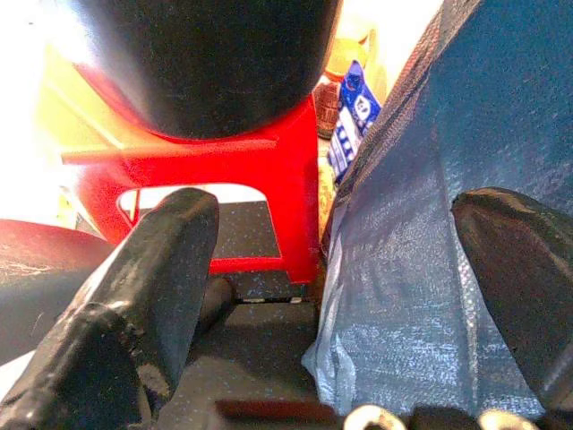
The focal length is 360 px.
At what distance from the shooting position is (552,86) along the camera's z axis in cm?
16.4

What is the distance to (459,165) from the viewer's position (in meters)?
0.225

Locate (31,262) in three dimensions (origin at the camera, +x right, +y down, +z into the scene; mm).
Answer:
(-135, 28, 190)

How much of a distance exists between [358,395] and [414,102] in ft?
0.836

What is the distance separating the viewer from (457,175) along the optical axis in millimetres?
226

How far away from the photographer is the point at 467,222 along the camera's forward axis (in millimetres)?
96

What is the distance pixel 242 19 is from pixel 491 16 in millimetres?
142

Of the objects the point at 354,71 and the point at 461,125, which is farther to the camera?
the point at 354,71

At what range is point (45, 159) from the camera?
1.105 ft

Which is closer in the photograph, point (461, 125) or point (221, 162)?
point (461, 125)

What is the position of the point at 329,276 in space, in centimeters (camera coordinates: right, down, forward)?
(5.0, 8.1, 43.8)

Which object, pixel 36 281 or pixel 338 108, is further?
pixel 338 108

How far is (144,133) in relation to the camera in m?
0.325

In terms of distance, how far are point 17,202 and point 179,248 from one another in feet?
3.290

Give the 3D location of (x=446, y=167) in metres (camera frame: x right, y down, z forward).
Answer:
(0.105, -0.028, 0.239)

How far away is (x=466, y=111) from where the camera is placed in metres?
0.226

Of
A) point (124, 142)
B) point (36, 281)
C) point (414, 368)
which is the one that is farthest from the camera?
point (124, 142)

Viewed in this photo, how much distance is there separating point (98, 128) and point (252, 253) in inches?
16.25

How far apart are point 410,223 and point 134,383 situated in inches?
9.49

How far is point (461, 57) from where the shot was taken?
23.3 cm

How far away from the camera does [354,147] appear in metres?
0.815

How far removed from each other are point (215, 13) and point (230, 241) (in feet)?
1.806

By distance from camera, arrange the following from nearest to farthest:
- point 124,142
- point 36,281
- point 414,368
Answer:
point 36,281 < point 414,368 < point 124,142
